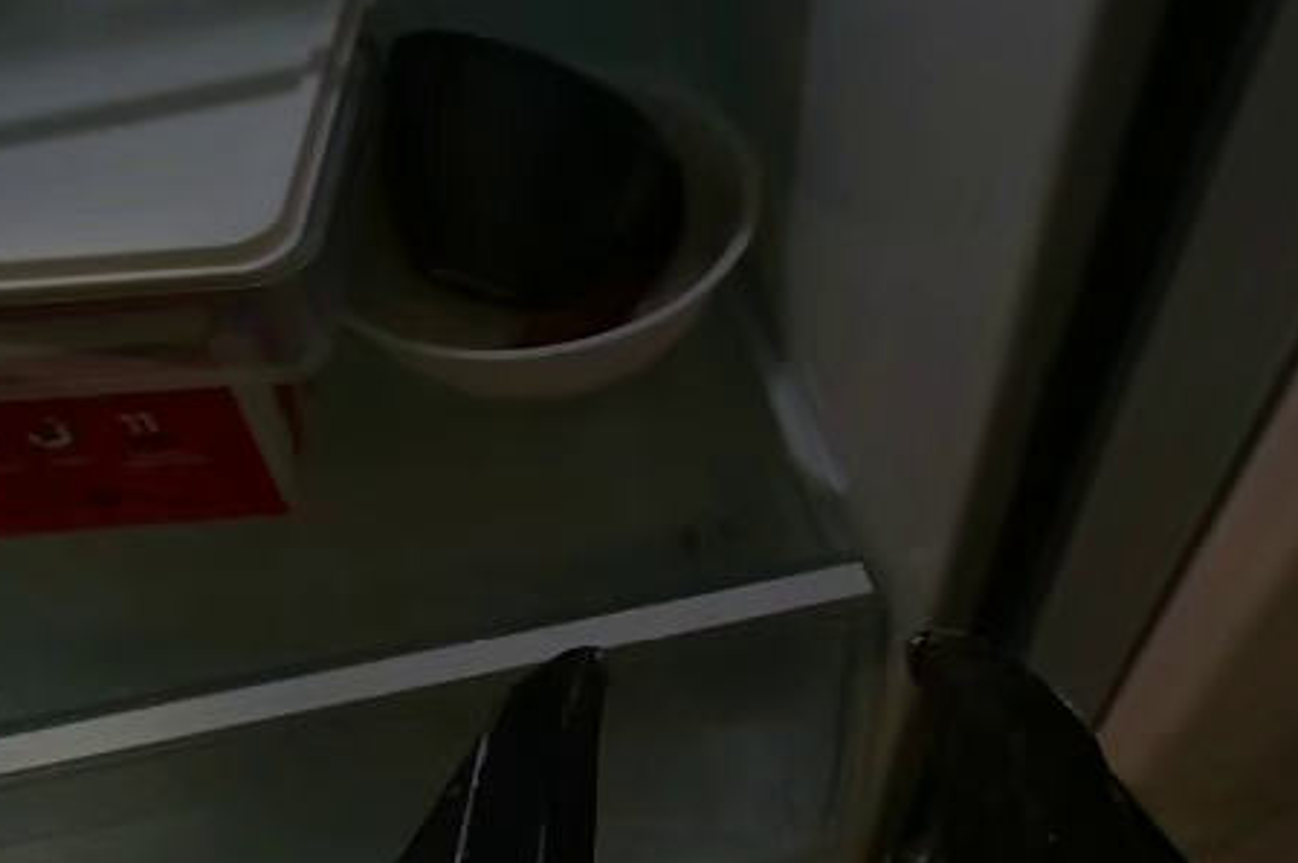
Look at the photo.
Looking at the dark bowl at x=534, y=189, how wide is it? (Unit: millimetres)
About 93 mm
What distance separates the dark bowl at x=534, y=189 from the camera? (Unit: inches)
About 14.5 in
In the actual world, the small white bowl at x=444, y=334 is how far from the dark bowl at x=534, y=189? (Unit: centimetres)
About 5.5 cm
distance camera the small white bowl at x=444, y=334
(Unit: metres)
About 0.358 m
